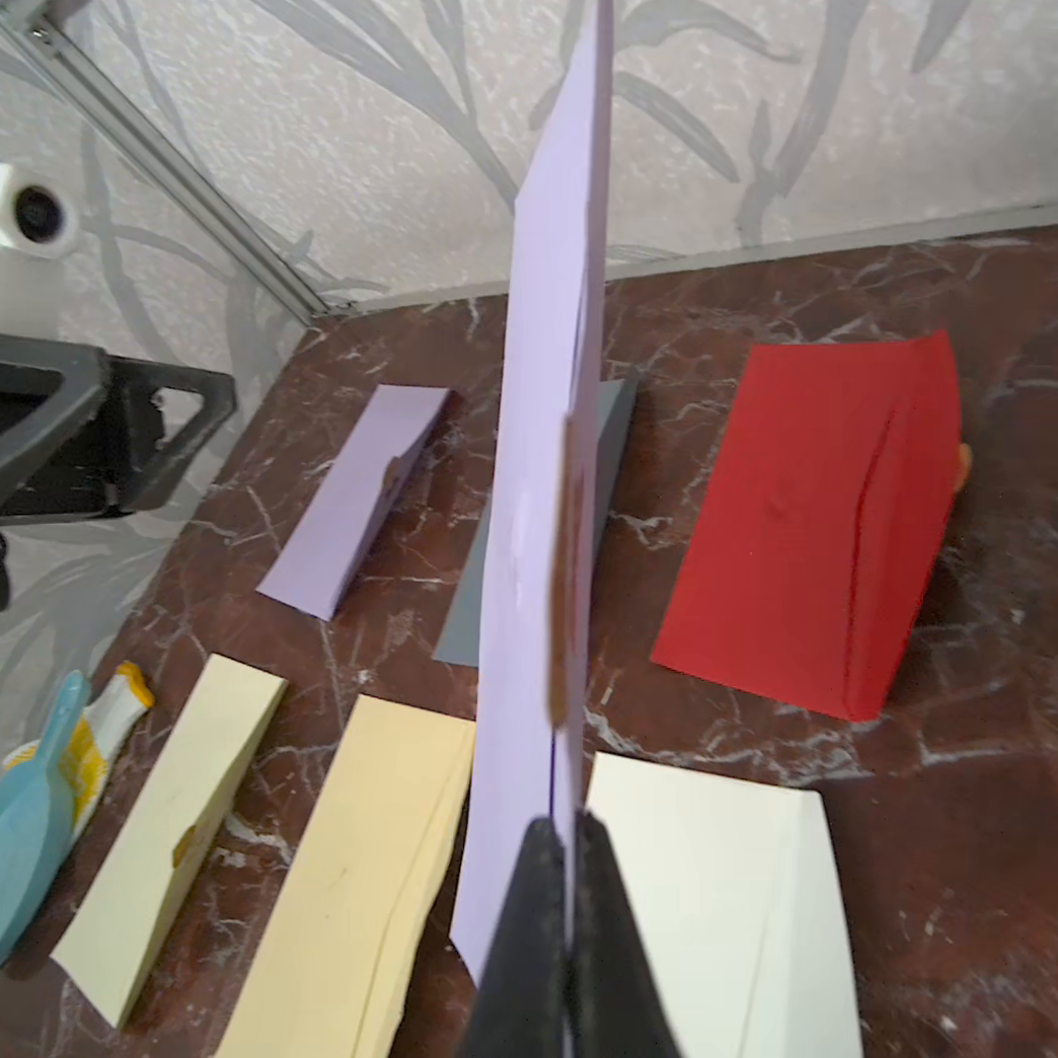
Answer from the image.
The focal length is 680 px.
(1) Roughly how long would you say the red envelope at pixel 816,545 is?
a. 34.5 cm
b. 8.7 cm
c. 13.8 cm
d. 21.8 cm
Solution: d
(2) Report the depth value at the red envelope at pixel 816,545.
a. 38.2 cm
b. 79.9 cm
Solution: a
